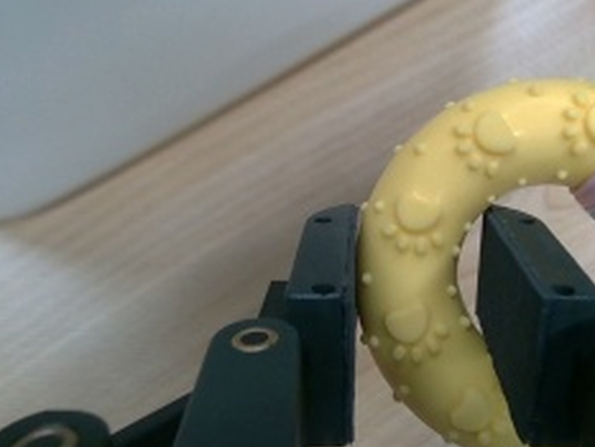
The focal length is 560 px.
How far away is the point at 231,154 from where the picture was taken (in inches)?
7.80

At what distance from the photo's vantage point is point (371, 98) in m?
0.20

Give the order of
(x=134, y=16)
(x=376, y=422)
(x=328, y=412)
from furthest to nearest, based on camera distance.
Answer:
(x=376, y=422), (x=134, y=16), (x=328, y=412)

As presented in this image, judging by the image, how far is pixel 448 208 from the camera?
0.289 ft

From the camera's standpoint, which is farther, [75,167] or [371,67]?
[371,67]

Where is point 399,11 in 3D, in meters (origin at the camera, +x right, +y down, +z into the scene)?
(0.039, -0.081, 0.208)

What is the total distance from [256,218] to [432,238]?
0.11 m

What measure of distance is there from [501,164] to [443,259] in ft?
0.06

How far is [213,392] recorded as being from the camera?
0.06 metres

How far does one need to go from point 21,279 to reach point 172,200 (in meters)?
0.05

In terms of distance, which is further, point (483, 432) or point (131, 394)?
point (131, 394)

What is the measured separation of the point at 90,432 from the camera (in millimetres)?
61

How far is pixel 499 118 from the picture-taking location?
8.5 cm

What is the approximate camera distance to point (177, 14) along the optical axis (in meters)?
0.14

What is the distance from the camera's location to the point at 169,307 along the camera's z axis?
0.19 metres

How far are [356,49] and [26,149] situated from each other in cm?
11.5

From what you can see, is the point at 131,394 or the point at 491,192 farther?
the point at 131,394

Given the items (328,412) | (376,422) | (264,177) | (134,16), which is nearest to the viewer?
(328,412)

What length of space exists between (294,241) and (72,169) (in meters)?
0.07

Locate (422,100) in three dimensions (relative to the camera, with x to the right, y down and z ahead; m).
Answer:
(0.046, -0.045, 0.198)

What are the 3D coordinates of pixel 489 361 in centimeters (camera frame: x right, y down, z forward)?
(3.2, 2.3, 9.0)

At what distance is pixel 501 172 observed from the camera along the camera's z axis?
0.09m
